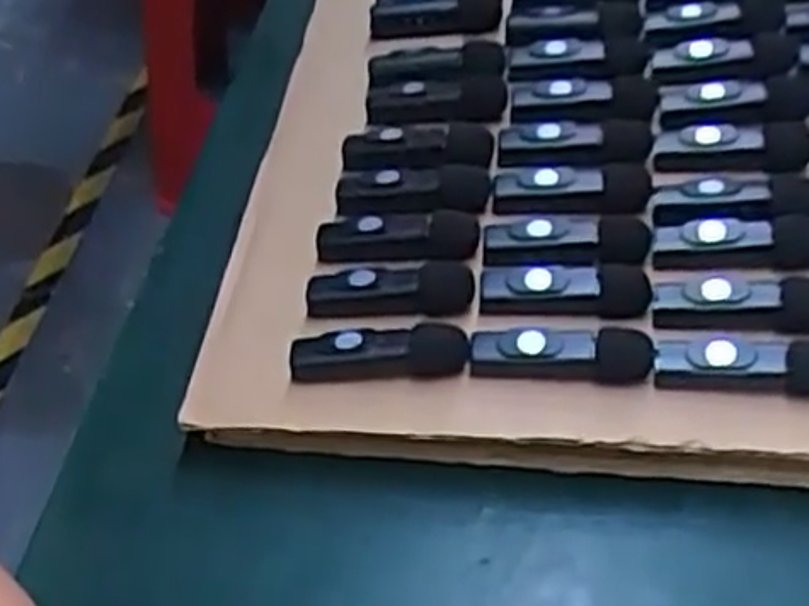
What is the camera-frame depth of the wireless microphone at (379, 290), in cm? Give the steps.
Edge pixels: (307, 289), (474, 289)
Actual span across the view ≈ 6.6 cm
Span in the image = 474 − 307 = 167 px
Focal length ≈ 1110 px
Depth = focal length × actual span ÷ span in the image = 1110 × 6.6 ÷ 167 = 43.9 cm
